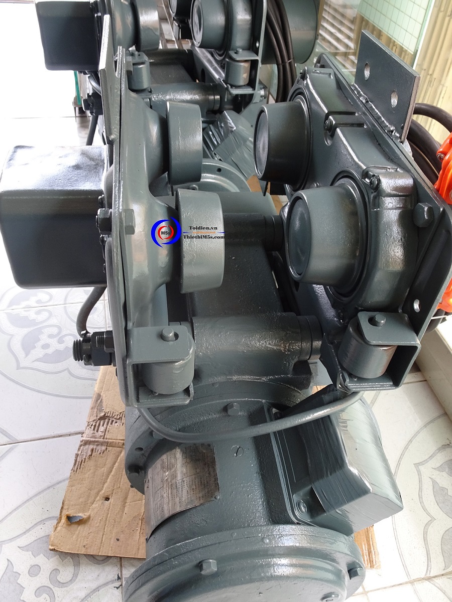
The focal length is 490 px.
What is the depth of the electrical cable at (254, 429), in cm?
51.6
